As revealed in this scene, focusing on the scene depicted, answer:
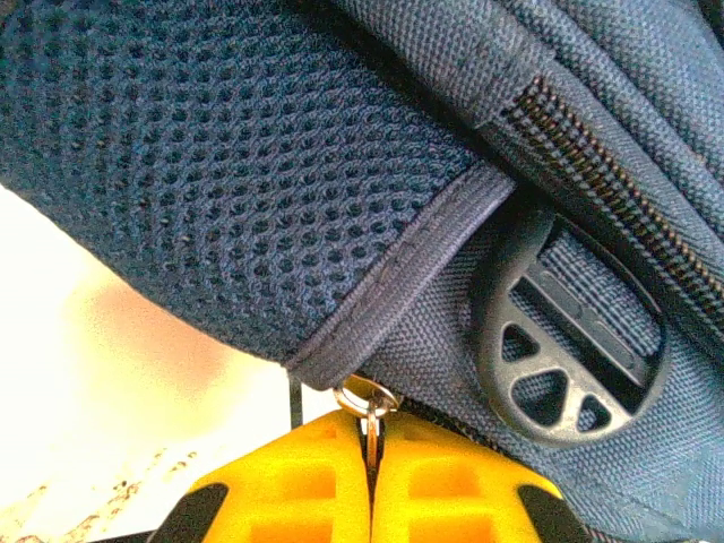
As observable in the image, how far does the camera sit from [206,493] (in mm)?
62

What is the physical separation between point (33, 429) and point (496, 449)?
10.6 cm

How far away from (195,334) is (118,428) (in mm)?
30

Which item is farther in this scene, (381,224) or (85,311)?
(85,311)

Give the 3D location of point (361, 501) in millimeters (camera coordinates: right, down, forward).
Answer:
(0, 31, 61)

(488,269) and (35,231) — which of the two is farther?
(35,231)

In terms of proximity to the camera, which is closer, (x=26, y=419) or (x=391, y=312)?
(x=391, y=312)

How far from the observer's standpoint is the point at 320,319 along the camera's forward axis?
71 millimetres

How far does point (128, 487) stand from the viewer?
4.39 inches

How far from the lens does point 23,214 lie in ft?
0.38

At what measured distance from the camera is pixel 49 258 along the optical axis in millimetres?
116

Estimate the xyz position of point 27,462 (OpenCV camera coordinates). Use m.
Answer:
(-0.078, 0.044, 0.105)

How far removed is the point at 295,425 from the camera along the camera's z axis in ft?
0.43

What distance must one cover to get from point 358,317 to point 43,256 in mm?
94

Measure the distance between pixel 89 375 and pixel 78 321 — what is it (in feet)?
0.05

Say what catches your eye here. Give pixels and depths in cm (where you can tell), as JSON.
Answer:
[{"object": "mesh side pocket", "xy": [226, 170]}, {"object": "small metal zipper pull ring", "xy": [368, 398]}, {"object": "dark plastic strap buckle", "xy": [571, 341], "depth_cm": 7.8}]

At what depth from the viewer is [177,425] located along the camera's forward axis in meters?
0.12

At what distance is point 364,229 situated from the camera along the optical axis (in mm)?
73
